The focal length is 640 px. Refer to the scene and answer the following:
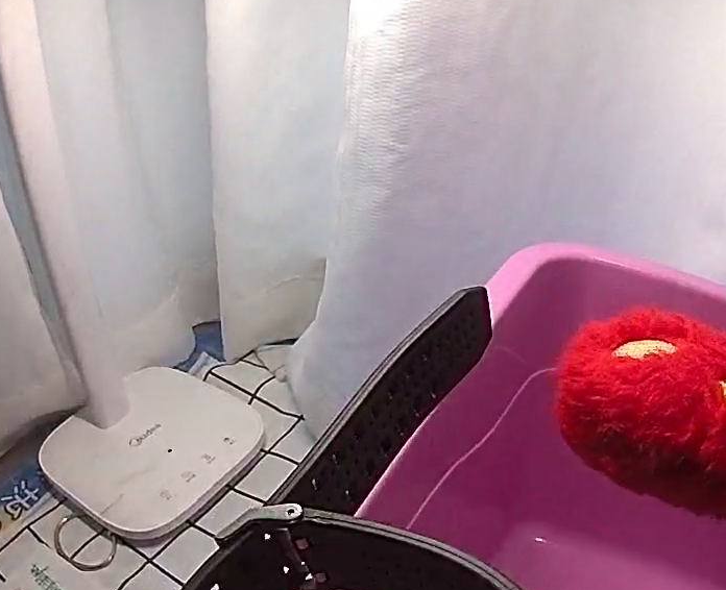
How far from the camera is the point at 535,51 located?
0.29m

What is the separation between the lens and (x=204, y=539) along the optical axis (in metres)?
0.38

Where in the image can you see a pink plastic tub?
[448, 420]

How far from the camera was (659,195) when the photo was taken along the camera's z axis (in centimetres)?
32.9

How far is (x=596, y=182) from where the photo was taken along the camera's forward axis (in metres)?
0.34

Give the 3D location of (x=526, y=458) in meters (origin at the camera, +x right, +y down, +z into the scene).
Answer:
(0.091, 0.088, 0.339)

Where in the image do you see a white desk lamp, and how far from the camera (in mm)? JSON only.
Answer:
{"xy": [152, 463], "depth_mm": 413}

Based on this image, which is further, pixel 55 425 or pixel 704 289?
pixel 55 425

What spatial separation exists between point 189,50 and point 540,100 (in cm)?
28.2

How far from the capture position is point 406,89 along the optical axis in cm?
26.7

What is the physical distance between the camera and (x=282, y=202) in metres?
0.45

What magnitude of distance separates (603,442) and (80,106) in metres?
0.37

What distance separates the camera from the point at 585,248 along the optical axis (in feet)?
1.00

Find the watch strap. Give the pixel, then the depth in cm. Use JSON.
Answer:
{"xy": [395, 411], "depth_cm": 13.5}

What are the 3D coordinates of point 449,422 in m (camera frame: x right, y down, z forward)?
(0.031, 0.044, 0.222)

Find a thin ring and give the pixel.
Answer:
(71, 557)

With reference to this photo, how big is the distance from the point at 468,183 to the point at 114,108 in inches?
9.82

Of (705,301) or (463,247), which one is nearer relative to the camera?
(705,301)

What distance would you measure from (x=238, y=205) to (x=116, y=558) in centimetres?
25.3

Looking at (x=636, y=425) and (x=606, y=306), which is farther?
(x=606, y=306)

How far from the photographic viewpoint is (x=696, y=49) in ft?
0.92
